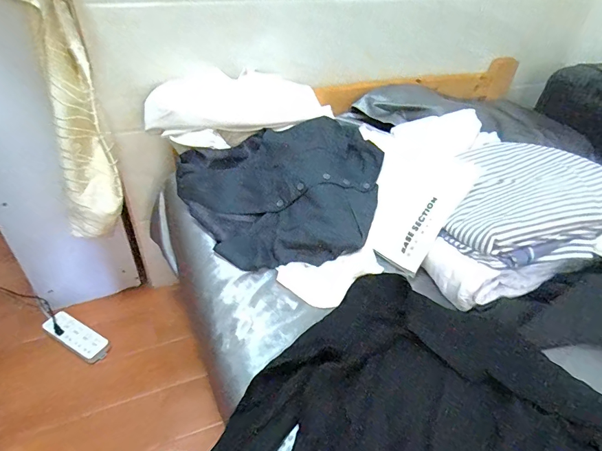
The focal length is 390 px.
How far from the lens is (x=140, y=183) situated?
1.220 meters

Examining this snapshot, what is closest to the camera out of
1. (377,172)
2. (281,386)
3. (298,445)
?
(298,445)

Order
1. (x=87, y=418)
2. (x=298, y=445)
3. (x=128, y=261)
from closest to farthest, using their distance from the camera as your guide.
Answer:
(x=298, y=445)
(x=87, y=418)
(x=128, y=261)

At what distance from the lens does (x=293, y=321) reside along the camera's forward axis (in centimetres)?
70.5

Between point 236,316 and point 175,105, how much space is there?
0.588 m

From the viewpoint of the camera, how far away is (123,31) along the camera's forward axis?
0.903 metres

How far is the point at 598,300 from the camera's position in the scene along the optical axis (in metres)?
0.698

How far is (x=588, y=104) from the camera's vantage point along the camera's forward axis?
4.099 ft

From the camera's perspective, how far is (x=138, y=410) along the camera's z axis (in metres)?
1.110

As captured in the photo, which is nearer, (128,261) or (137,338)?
(137,338)

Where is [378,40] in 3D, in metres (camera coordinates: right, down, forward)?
(0.245, -0.584, 1.244)

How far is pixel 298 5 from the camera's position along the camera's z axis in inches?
42.98

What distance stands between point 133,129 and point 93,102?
0.470 feet

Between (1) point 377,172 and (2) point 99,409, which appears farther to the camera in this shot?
(2) point 99,409

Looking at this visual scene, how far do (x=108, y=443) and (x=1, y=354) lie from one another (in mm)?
522

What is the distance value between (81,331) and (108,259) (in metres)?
0.259

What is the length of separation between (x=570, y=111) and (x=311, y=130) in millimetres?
924

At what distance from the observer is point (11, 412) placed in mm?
1103

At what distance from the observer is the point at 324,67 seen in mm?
1231

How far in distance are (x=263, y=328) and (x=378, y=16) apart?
101.5 centimetres

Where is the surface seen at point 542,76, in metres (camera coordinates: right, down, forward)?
(0.897, -0.552, 1.459)

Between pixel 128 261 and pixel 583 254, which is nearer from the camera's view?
pixel 583 254

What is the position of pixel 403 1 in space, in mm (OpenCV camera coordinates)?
(314, -689, 1211)
